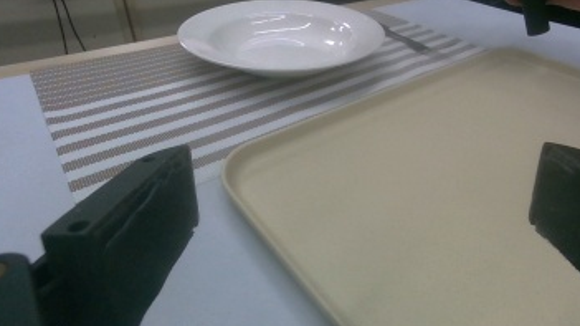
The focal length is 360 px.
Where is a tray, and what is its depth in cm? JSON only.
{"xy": [382, 192], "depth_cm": 22.5}
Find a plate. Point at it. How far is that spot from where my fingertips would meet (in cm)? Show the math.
Where the fingertips would meet: at (359, 156), depth ~ 11.2 cm
Plate: at (265, 37), depth ~ 42.5 cm
Ahead = object depth - fingertip depth = 42.5 - 11.2 = 31.3 cm
Right of the fingertips ~ -8.2 cm
Down from the fingertips ~ -12.3 cm
Straight-line distance = sqrt(ahead**2 + right**2 + down**2) = sqrt(31.3**2 + (-8.2)**2 + (-12.3)**2) = 34.6 cm
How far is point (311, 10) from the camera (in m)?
0.45
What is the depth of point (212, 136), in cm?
27.0
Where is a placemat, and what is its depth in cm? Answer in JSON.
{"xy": [136, 103], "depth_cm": 30.6}
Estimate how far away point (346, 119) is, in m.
0.29
